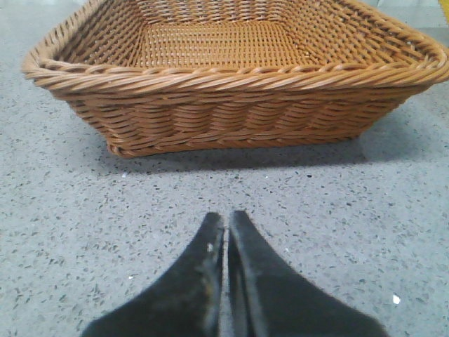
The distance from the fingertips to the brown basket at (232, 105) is 10 centimeters.
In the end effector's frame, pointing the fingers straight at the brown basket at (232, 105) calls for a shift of 1 centimeter to the right and 3 centimeters up.
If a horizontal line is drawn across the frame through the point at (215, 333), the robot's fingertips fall above it.
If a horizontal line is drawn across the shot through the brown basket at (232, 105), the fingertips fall below it.
